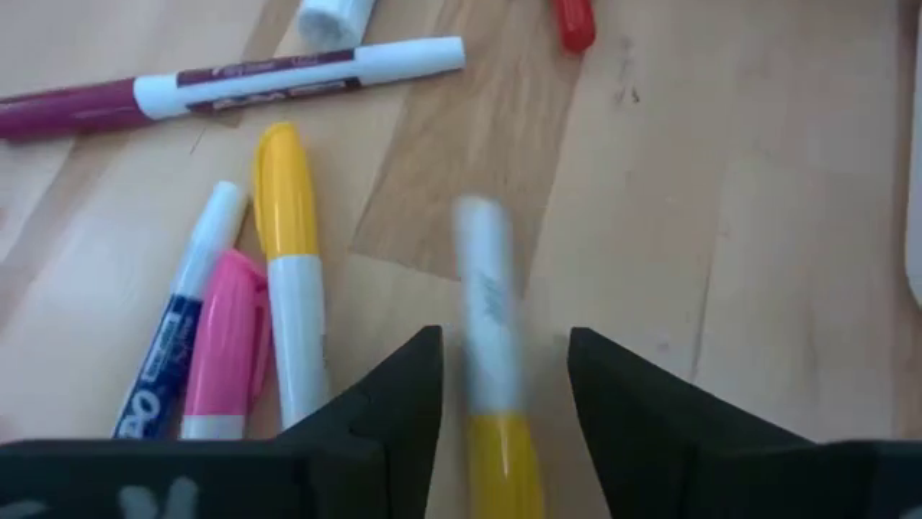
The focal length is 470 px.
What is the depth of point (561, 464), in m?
0.10
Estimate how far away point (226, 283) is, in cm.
10.8
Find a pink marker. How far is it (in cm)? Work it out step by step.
Location: (235, 323)
Opposite edges: (195, 342), (267, 355)
Apparent span = √((267 − 195)² + (355 − 342)²) = 73 px
Physical span ≈ 1.5 cm
Depth = focal length × physical span / apparent span = 470 × 1.5 / 73 = 9.7 cm
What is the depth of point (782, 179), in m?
0.12
